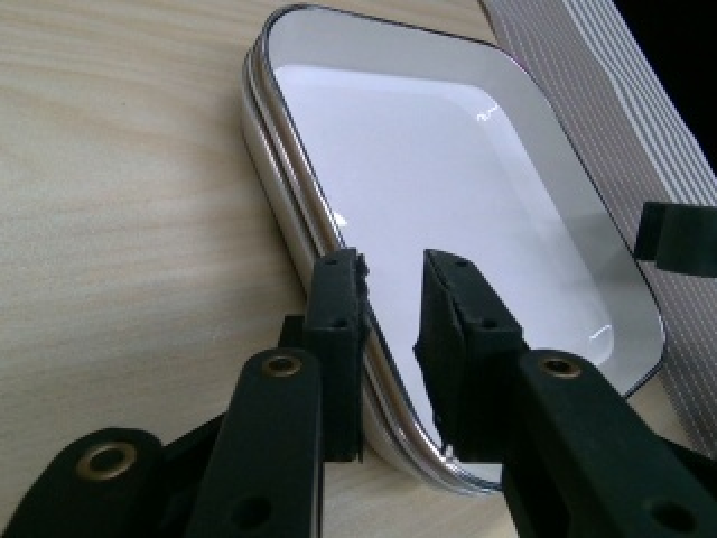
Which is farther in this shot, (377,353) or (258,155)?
(258,155)

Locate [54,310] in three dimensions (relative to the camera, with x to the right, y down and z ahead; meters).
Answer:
(-0.067, 0.009, 0.105)

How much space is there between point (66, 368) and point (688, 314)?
33.5 cm

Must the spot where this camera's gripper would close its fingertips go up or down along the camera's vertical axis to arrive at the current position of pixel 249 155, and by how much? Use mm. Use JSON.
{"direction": "up", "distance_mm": 44}

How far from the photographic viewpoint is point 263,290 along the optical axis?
138 mm

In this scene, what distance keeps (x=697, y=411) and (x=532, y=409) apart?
0.846ft

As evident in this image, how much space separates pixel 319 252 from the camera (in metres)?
0.12

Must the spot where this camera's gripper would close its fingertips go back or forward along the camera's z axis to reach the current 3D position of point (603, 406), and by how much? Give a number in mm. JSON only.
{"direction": "back", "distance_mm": 53}

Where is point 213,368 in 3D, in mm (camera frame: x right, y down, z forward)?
(-36, 25, 121)

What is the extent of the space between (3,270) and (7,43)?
0.209 ft

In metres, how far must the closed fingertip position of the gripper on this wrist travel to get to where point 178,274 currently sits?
0.06

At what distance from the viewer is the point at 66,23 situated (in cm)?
13.6

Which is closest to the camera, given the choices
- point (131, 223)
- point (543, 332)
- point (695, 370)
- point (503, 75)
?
point (131, 223)

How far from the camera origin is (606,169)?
0.32m

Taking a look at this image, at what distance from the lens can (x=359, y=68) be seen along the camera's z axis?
192 mm

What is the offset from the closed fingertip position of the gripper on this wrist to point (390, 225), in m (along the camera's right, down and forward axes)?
(0.004, -0.023, 0.061)

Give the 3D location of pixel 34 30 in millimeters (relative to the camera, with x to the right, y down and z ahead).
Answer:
(-88, -65, 129)

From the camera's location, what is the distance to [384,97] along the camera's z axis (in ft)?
0.65

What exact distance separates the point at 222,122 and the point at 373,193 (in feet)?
0.19

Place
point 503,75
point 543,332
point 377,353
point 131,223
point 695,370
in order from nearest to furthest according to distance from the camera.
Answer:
1. point 377,353
2. point 131,223
3. point 543,332
4. point 503,75
5. point 695,370

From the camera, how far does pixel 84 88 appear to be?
0.13 meters

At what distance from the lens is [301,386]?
66 millimetres

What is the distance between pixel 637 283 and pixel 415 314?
0.10m

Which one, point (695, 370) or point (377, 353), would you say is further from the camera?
point (695, 370)

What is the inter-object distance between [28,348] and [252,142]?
0.08 m

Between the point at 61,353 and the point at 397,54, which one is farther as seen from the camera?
the point at 397,54

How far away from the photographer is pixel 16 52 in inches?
4.87
